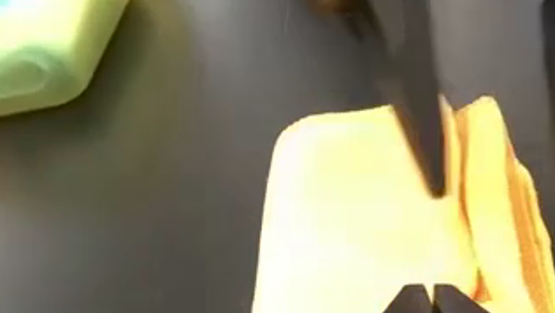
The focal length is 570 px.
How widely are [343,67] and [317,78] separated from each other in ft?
0.052

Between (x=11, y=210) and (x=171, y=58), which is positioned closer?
(x=11, y=210)

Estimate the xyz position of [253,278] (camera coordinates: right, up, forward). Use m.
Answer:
(-0.009, -0.050, 0.233)

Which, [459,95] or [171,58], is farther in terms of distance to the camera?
[171,58]

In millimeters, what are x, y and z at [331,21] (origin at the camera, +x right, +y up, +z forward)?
(35, 83, 365)

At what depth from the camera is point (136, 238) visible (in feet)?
0.896

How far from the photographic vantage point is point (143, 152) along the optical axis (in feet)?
1.054

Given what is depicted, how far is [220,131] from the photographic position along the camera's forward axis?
1.035 feet

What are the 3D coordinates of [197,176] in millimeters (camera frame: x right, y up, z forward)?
(-38, -11, 292)

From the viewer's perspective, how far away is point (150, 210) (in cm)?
28.5

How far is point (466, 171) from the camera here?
15.3 centimetres

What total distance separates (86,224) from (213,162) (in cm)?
6.6

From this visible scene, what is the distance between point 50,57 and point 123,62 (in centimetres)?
4.8

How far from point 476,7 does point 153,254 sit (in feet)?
0.737

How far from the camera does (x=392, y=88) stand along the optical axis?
0.152m

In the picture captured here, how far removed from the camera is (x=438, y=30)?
32.3cm

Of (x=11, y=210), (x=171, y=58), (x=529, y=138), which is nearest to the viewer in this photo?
(x=529, y=138)

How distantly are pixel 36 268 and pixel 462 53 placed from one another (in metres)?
0.235

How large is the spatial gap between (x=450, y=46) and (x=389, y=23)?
0.584 ft

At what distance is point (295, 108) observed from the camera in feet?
1.017

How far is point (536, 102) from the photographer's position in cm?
25.5

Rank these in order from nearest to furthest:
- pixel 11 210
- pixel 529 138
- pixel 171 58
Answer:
pixel 529 138
pixel 11 210
pixel 171 58
